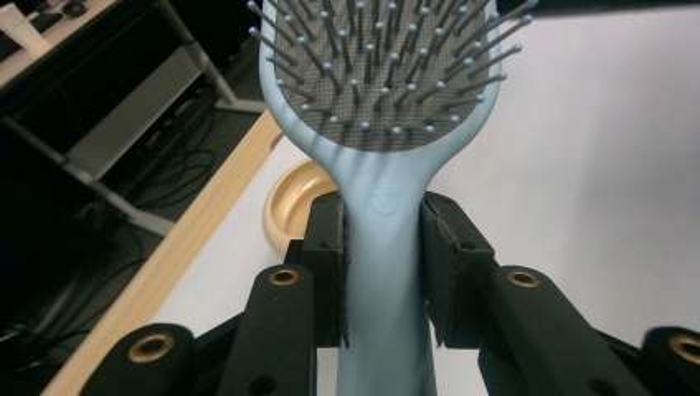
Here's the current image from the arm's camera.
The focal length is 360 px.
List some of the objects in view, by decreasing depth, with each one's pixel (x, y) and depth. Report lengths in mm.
- white desk: [583, 172]; 324 mm
- beige bowl: [286, 210]; 302 mm

